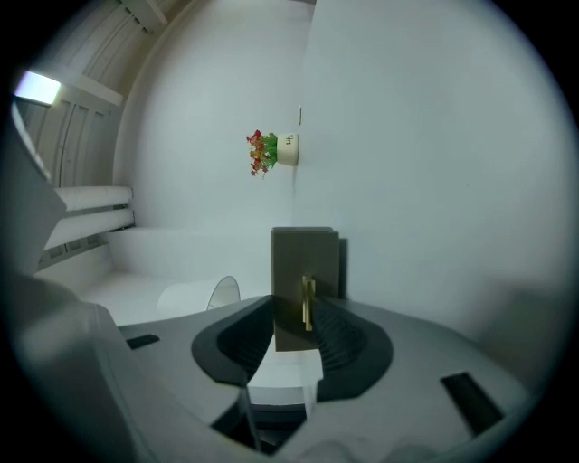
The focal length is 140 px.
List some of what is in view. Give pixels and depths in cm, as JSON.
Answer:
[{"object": "thin yellowish packet", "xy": [308, 303], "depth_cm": 10.7}]

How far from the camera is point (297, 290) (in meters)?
0.113

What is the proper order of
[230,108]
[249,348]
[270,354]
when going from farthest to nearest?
[230,108] → [270,354] → [249,348]

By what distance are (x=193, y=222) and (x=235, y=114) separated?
90.0 cm

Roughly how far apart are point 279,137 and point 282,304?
20.58 inches

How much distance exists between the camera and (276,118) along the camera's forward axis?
2.800ft

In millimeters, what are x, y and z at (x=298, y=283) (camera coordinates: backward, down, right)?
(-113, 47, 7)

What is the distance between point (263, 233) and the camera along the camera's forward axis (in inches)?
34.64

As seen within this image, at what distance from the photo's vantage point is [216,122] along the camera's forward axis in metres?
0.832

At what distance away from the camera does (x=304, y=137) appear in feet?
1.059

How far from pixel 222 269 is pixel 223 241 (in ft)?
0.634

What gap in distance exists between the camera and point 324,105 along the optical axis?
0.150 m

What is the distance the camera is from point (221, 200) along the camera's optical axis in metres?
0.915

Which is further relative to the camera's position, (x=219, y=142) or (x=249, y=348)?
(x=219, y=142)

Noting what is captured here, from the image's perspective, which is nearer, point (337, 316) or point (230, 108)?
point (337, 316)

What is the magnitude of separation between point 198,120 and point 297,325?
1.437 meters

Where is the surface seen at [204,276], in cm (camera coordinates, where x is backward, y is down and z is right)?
(-87.0, 34.1, -62.1)

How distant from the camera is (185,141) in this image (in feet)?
2.766
